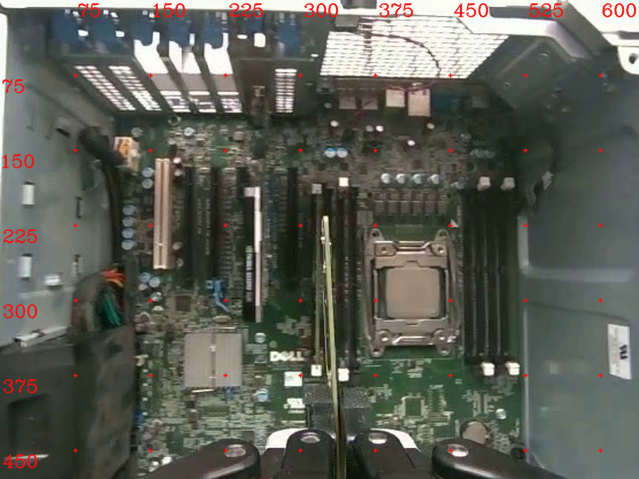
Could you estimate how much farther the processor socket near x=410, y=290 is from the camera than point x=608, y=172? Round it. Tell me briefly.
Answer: Around 9 centimeters deeper.
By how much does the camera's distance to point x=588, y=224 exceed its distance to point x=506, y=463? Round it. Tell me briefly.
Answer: Looks like 19 centimeters.
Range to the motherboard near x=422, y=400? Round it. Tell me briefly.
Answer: 37 centimeters.
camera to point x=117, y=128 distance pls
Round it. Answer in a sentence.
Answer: It's 36 centimeters away.
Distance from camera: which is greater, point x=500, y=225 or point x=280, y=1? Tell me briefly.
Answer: Point x=500, y=225, I'd say.
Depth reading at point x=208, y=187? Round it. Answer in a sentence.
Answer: The camera is 36 centimeters from point x=208, y=187.
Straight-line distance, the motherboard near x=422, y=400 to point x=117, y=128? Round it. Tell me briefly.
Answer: approx 33 centimeters
